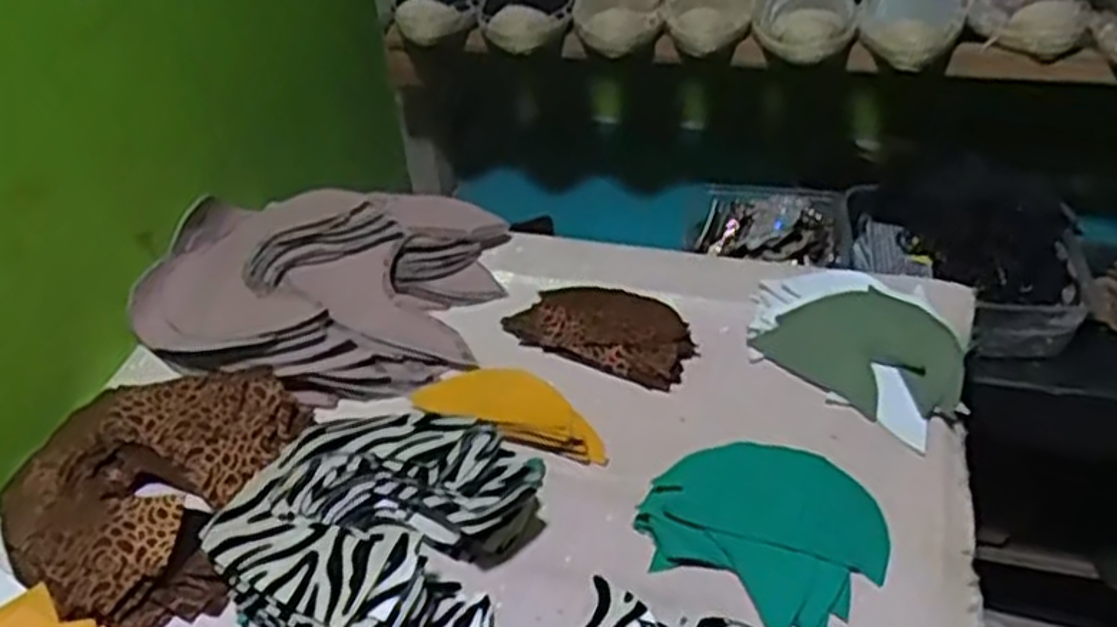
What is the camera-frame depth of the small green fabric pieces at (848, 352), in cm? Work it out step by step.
Edge pixels: (791, 310), (956, 406)
Real span across the line of sight ≈ 13.7 cm
Span in the image = √((956 - 791)² + (406 - 310)²) = 191 px
Focal length ≈ 990 px
Depth = focal length · real span / span in the image = 990 · 13.7 / 191 = 71.0 cm
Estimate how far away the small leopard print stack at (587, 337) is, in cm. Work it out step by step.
Edge pixels: (502, 319), (680, 381)
Real span across the line of sight ≈ 14.4 cm
Span in the image = √((680 - 502)² + (381 - 319)²) = 188 px
Depth = focal length · real span / span in the image = 990 · 14.4 / 188 = 75.8 cm
